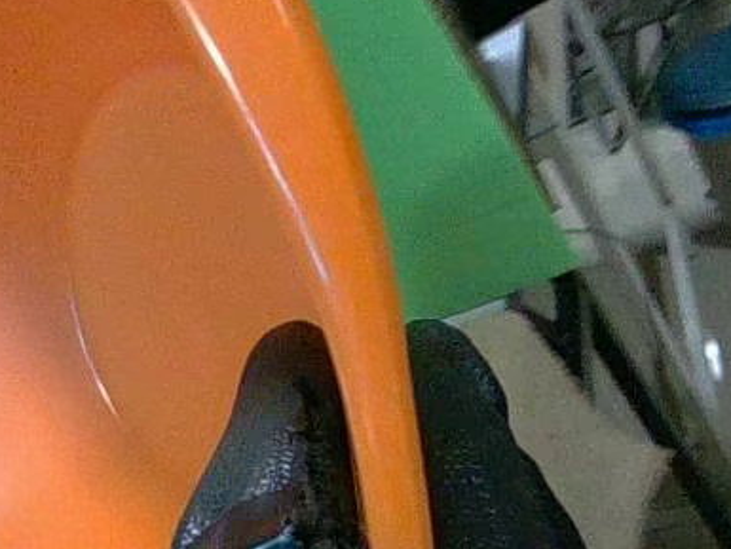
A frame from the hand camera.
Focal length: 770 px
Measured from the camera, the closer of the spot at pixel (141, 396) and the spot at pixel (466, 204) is the spot at pixel (141, 396).
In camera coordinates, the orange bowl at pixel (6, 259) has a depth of 16.4 centimetres.
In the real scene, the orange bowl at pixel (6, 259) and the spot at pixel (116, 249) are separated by 3.5 centimetres, point to point.
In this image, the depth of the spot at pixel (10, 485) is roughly 17.2 centimetres.
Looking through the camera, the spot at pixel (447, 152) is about 31.6 centimetres away.
